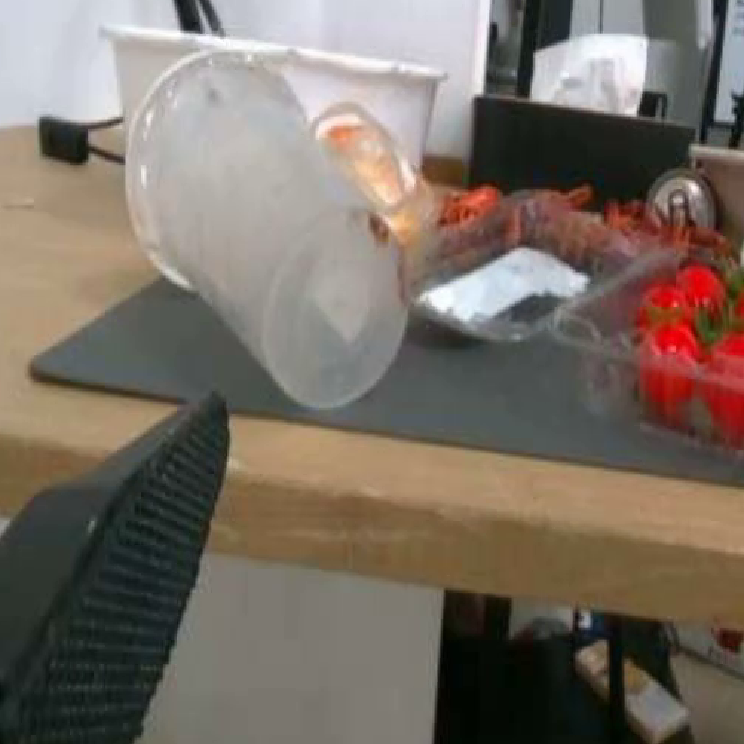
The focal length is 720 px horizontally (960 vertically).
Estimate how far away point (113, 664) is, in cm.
8.2
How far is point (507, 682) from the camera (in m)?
1.205
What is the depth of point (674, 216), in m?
0.542
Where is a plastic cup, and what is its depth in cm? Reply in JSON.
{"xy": [247, 217], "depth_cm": 24.7}
